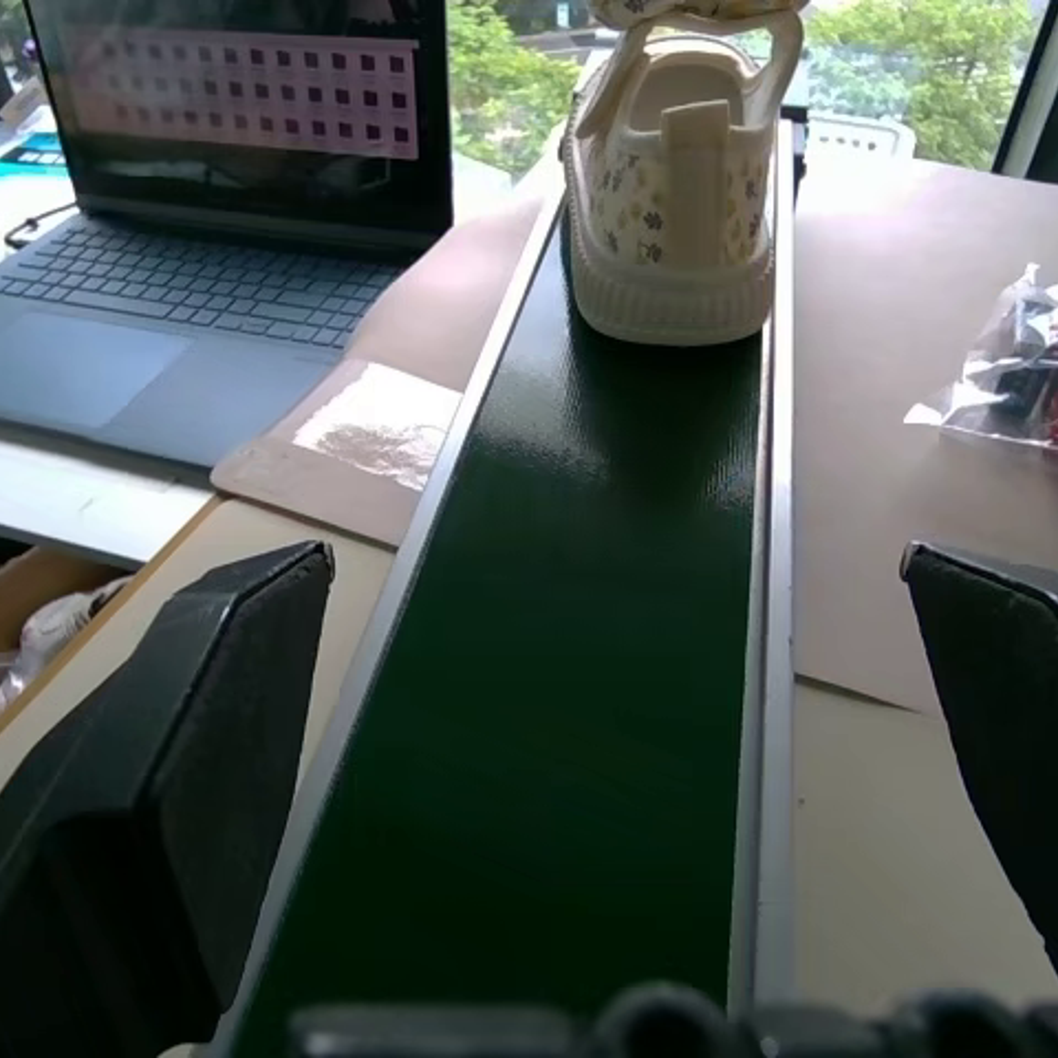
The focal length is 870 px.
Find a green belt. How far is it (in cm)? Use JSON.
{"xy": [523, 838], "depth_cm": 15.8}
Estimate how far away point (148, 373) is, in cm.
49.7
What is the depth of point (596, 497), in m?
0.223
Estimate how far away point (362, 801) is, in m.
0.164
